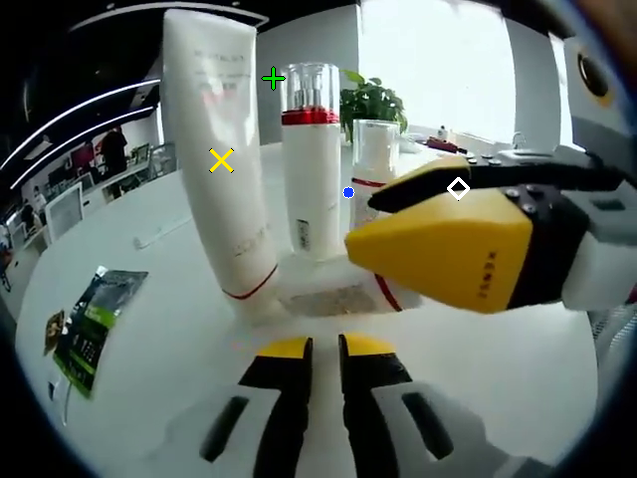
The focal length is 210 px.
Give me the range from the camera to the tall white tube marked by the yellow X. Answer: roughly 77 millimetres
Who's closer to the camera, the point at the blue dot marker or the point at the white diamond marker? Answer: the point at the white diamond marker
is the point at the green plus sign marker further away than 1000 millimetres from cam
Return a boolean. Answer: true
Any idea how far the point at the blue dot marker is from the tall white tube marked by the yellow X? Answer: roughly 282 millimetres
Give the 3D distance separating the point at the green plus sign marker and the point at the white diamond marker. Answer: roughly 3171 millimetres
